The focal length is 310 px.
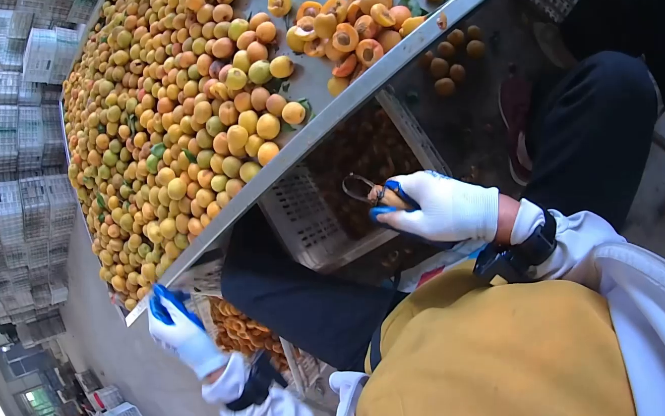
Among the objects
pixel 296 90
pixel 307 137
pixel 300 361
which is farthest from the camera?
pixel 300 361

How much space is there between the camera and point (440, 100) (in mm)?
721

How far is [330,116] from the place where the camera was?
384 mm

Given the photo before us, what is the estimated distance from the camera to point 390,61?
0.34 m

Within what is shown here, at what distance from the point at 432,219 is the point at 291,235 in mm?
439

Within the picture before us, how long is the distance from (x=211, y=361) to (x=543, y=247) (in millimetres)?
405

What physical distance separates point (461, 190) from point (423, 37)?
18.8 centimetres

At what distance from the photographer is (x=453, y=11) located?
0.955 ft

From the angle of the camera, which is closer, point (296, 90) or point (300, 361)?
point (296, 90)

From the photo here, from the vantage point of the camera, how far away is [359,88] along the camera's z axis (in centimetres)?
36.4

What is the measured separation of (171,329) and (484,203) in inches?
15.66

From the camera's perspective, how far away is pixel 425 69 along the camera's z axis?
27.38 inches

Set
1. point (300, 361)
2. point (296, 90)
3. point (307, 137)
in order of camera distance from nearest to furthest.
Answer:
1. point (307, 137)
2. point (296, 90)
3. point (300, 361)

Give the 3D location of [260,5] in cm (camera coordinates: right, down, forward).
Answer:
(-13.4, -36.2, 46.2)

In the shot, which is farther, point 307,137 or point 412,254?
point 412,254

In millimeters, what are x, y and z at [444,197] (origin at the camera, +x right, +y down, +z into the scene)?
(112, -9, 298)

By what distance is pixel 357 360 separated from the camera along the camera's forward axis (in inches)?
19.62

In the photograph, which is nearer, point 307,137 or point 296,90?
point 307,137

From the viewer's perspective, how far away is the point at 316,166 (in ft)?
2.87

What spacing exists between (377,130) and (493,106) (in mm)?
308

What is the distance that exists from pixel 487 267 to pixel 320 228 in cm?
54.5

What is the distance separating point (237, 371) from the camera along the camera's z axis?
0.36 meters

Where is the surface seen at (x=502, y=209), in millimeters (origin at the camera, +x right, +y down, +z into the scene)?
(169, 5, 275)
